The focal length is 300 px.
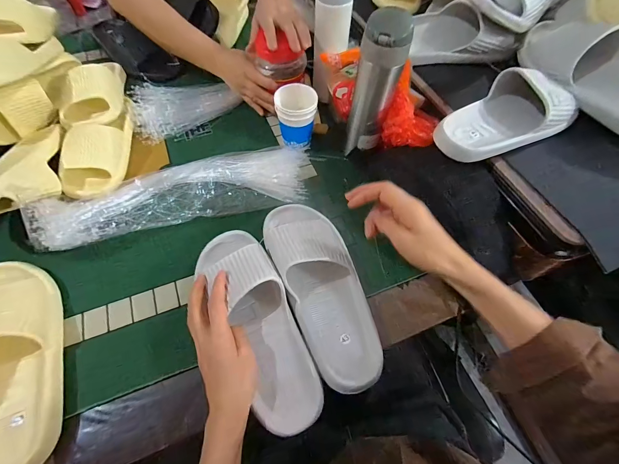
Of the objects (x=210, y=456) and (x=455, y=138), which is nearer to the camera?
(x=210, y=456)

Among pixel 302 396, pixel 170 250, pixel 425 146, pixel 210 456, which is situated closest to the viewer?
pixel 210 456

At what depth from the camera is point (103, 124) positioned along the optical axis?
533 millimetres

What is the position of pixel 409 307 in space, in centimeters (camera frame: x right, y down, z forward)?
(14.1, 10.7, 42.4)

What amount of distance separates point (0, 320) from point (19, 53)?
455mm

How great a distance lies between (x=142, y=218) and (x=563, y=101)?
650mm

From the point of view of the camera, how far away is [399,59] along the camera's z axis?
0.421 m

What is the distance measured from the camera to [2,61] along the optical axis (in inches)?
19.57

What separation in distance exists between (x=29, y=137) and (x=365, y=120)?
2.040 ft

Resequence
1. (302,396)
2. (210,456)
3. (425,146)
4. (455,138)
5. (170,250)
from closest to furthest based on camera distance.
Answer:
(210,456), (302,396), (455,138), (425,146), (170,250)

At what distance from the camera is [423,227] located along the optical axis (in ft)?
1.064

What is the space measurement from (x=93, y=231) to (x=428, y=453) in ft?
1.906

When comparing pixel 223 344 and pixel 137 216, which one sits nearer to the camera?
pixel 223 344

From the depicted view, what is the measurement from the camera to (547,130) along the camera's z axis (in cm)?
43.2

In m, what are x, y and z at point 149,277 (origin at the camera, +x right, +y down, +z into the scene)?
(-0.281, 0.080, 0.523)

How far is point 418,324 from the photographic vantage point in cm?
41.0

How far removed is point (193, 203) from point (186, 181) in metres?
0.042

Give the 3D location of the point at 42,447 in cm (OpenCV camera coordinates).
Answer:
(-28.0, 22.7, 31.5)

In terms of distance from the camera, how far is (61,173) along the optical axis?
0.505 meters

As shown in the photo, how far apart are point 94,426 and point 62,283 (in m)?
0.208

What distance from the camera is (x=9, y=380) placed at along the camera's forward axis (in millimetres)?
350

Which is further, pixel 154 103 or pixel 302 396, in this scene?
pixel 154 103

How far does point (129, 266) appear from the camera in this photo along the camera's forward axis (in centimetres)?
50.4
